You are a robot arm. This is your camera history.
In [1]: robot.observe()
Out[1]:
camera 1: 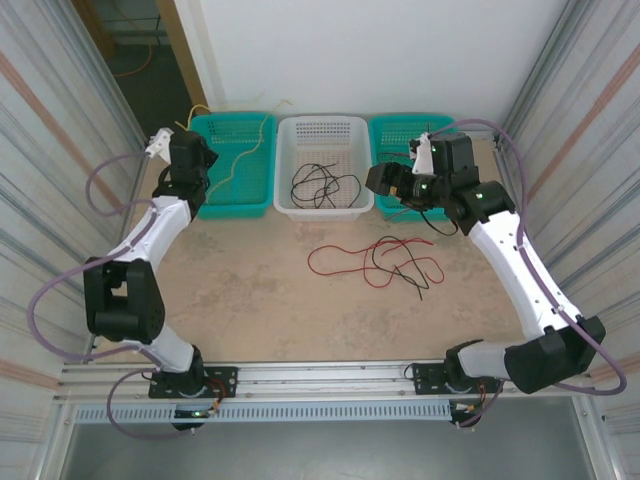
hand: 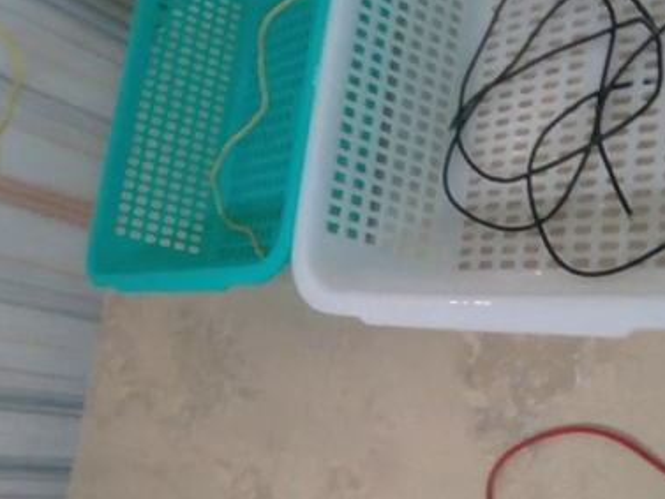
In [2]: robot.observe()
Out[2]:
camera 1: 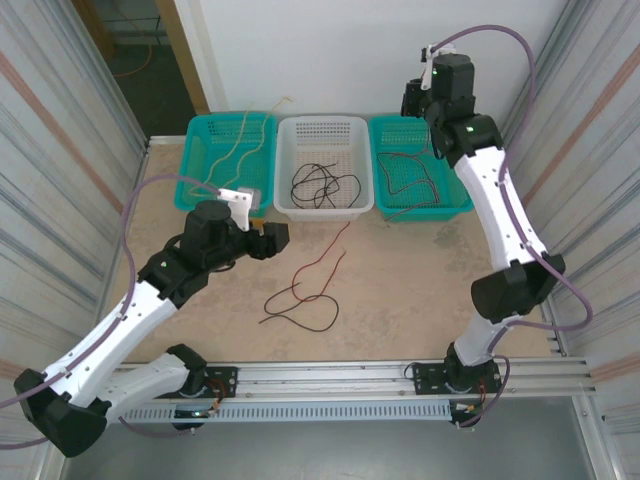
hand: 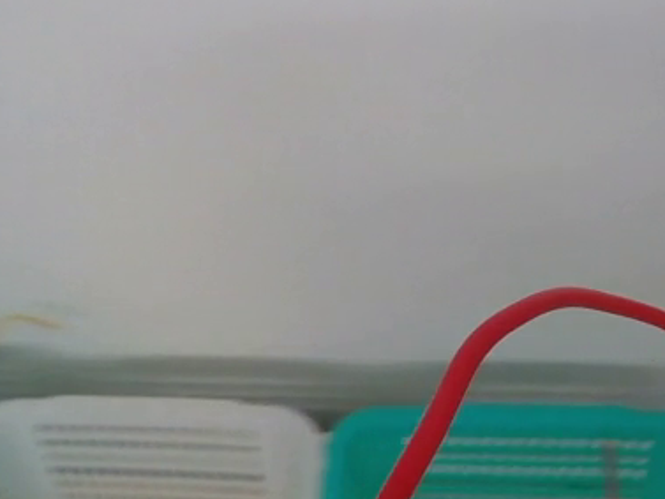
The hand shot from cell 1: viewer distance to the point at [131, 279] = 54 centimetres
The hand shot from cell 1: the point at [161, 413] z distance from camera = 65 centimetres
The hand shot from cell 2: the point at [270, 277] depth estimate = 52 centimetres
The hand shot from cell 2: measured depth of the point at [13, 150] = 47 centimetres
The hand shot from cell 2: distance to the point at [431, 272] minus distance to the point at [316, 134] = 7 centimetres
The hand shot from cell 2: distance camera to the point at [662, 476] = 45 centimetres
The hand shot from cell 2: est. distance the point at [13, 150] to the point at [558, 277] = 38 centimetres
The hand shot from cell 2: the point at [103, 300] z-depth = 56 centimetres
